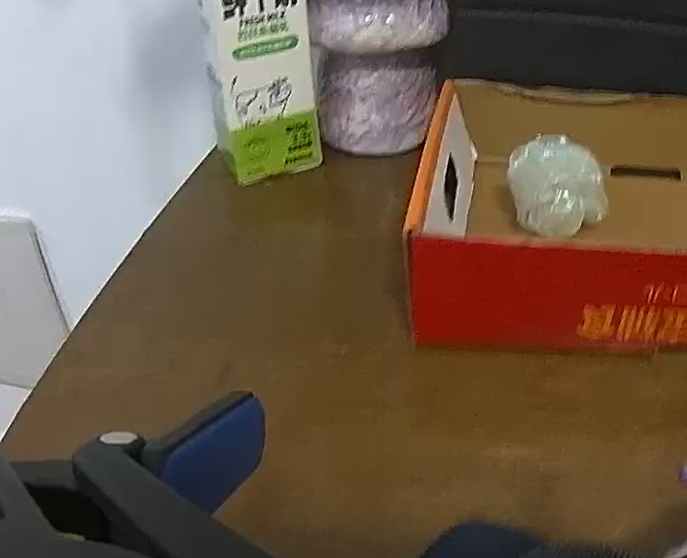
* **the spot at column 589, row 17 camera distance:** 45 cm
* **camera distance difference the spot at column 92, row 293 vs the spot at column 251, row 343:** 52 cm
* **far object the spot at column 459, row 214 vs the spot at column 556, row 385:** the spot at column 459, row 214
